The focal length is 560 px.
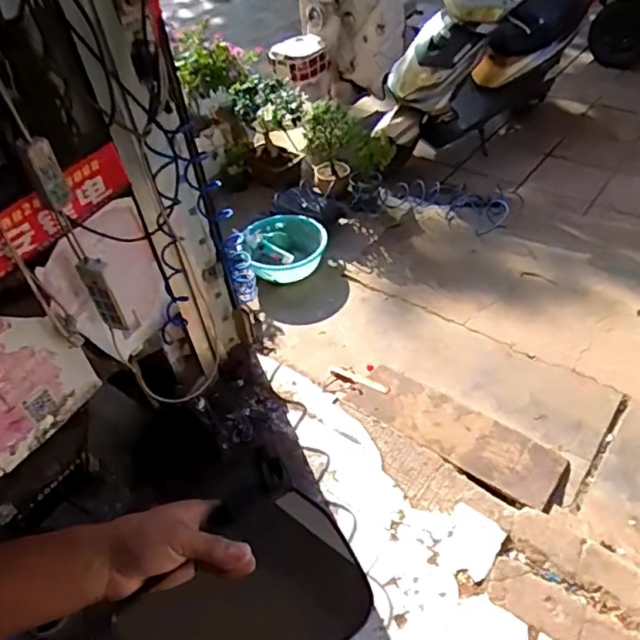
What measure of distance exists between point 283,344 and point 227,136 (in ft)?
3.965

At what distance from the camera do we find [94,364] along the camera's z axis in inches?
54.85

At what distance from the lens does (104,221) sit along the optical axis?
1257 mm

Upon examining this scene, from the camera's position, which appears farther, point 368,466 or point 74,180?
point 368,466

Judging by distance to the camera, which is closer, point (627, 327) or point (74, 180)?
point (74, 180)

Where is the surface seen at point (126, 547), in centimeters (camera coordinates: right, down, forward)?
(-16.2, 19.1, 46.9)

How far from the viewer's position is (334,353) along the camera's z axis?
2094mm

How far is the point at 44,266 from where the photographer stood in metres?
1.162

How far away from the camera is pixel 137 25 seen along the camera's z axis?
4.022 feet

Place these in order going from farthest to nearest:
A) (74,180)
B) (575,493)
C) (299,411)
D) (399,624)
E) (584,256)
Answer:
(584,256), (299,411), (575,493), (399,624), (74,180)

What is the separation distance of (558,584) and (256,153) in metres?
2.286

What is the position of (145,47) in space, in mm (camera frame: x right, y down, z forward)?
(-409, -638, 1311)

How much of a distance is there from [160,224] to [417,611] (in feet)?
3.723

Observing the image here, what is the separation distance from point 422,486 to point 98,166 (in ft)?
3.903

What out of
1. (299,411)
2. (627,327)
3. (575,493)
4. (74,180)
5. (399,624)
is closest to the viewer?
(74,180)

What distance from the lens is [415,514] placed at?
5.072 feet

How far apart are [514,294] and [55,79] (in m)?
1.864

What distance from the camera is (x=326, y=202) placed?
260.7 centimetres

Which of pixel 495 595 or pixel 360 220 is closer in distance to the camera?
pixel 495 595

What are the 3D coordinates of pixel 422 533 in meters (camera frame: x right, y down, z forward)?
(0.275, 0.574, 1.507)

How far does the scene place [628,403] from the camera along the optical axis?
5.959 ft

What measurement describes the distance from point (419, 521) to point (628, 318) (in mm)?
1283

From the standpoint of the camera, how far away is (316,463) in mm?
1675
